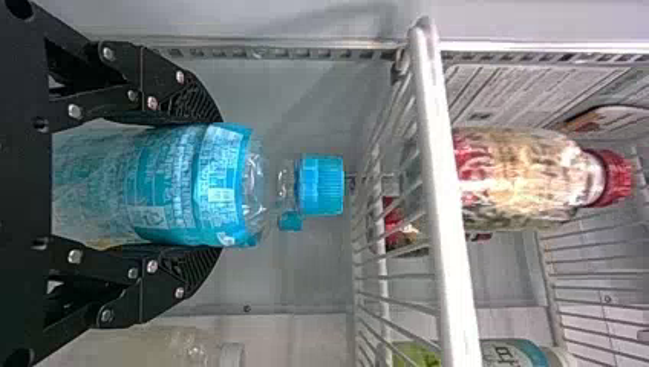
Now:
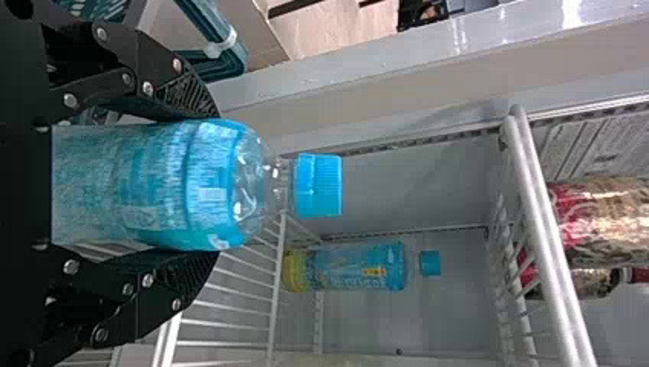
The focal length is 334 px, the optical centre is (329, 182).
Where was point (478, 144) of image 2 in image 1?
[365, 72]
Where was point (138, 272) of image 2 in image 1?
on the gripper
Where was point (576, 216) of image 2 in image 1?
[469, 172]
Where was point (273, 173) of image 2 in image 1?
moved
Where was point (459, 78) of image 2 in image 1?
out of view
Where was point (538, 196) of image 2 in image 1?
[440, 141]
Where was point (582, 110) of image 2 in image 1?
[487, 49]
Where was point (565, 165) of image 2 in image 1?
hidden
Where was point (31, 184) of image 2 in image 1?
on the gripper
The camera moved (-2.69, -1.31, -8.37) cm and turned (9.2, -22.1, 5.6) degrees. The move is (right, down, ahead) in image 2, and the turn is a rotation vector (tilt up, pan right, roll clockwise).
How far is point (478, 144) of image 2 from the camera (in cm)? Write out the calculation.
In image 1: (365, 72)
Lens distortion: small
Without the rotation = (365, 72) rotated by (-9.2, 22.1, -5.6) degrees = (494, 110)
Parallax in y = 110 - 144 = -34 px
Pixels from centre = 110 - 182 = -72 px
Depth = (focal length * move down - pixels from centre * move ahead) / parallax = (334 * (-1.31) - (-72) * (-8.37)) / (-34) = (-437.54 - 602.64) / (-34) = -1040.18 / (-34) = 30.6 cm
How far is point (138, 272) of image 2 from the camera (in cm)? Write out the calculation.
In image 1: it moves with the camera, so can't triangulate
Estimated depth: about 11.9 cm
